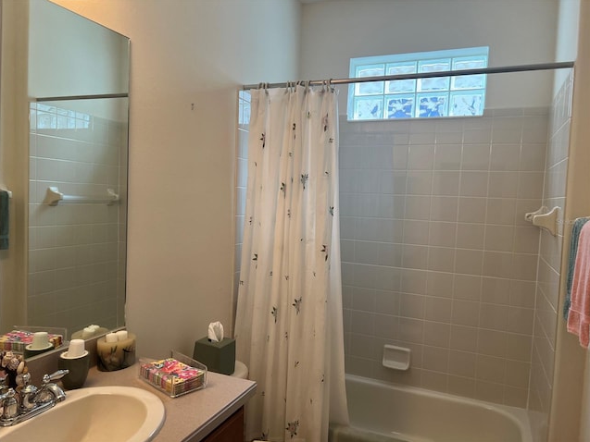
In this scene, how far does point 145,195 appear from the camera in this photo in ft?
5.54

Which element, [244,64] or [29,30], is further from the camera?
[244,64]

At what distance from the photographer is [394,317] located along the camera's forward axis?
2813mm

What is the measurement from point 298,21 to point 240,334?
2147 millimetres

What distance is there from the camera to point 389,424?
2.74 m

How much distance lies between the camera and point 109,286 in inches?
61.9

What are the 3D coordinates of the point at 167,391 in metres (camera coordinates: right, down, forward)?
(-0.39, 0.52, 1.31)

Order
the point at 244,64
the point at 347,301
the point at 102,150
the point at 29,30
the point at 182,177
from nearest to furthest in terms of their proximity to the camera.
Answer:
the point at 29,30 → the point at 102,150 → the point at 182,177 → the point at 244,64 → the point at 347,301

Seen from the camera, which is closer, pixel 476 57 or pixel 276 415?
pixel 276 415

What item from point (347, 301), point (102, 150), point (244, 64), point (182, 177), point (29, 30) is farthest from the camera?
point (347, 301)

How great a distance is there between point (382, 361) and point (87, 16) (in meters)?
2.49

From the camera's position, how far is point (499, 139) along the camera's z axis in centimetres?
254

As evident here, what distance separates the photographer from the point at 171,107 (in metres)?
1.81

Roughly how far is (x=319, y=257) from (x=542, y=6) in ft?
6.52

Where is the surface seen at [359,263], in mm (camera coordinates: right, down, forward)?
(434, 288, 2881)

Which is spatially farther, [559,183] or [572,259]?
[559,183]

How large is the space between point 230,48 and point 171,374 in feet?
5.24

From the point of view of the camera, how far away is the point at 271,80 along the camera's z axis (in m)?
2.64

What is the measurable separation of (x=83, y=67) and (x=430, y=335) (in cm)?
239

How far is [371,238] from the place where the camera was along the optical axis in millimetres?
2842

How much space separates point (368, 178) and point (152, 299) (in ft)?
5.34

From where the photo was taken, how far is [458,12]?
8.76 feet

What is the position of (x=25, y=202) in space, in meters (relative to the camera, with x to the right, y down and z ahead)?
(-0.79, -0.06, 1.26)
